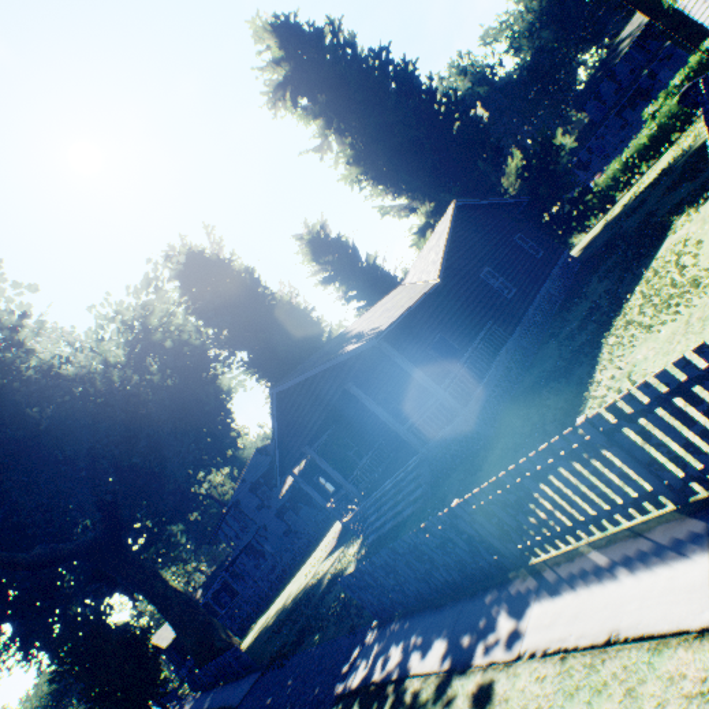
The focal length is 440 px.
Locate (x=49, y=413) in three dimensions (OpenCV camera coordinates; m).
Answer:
(-13.49, 2.58, 19.80)

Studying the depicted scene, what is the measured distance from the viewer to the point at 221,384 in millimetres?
27816

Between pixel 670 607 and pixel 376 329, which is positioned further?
pixel 376 329

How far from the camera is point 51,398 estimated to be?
25.1m

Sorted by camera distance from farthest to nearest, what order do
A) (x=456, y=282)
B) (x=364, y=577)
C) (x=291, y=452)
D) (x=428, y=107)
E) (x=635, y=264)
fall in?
(x=428, y=107) → (x=291, y=452) → (x=456, y=282) → (x=635, y=264) → (x=364, y=577)

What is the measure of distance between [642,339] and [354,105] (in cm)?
2540

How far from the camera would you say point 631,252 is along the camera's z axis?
14.7 m

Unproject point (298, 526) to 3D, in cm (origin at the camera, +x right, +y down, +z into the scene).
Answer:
(-534, 1655, 4265)

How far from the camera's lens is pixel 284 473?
20819 millimetres

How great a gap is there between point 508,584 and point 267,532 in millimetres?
39027

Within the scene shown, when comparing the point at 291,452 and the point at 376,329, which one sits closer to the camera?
the point at 376,329

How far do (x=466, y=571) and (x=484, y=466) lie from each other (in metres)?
4.74

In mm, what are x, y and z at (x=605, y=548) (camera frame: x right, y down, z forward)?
(2798, 2148, 4828)

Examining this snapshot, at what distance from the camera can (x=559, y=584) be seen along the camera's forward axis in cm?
509

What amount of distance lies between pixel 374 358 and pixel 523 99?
67.6m

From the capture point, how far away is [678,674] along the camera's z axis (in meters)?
3.16

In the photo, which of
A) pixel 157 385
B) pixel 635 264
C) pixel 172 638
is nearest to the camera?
pixel 635 264

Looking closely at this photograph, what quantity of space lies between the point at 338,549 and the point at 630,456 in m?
21.5

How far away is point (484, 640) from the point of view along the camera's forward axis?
5.60 meters

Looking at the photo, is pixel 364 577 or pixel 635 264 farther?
pixel 635 264

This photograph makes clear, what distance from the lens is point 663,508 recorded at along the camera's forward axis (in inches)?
183

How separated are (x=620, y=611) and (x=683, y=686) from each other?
97cm

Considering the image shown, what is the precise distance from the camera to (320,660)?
11.5 meters
